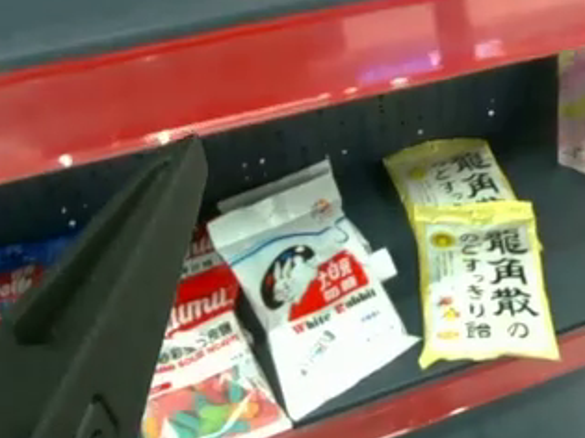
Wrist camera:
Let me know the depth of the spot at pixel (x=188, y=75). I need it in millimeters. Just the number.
256

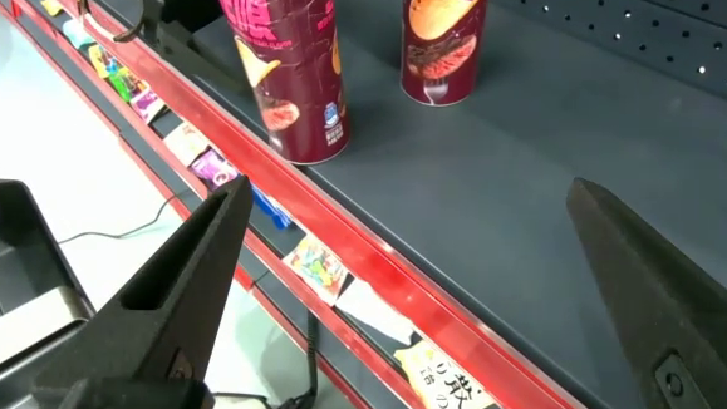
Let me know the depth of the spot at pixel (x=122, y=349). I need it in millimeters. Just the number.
68

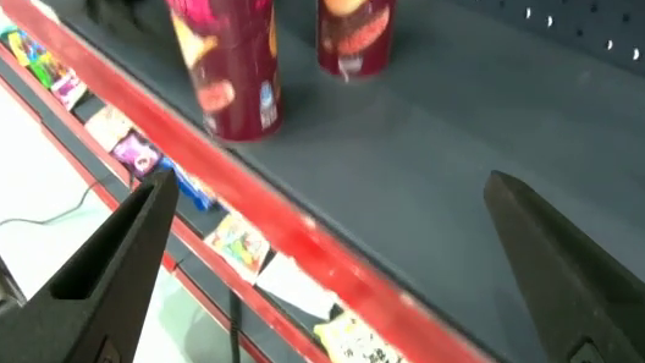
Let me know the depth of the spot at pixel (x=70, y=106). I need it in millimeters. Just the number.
897

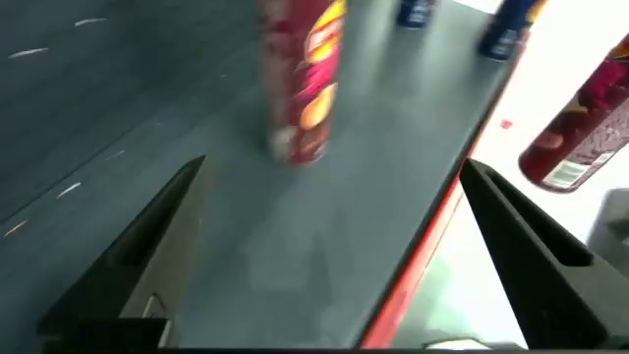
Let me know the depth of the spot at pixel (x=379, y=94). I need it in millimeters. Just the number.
443

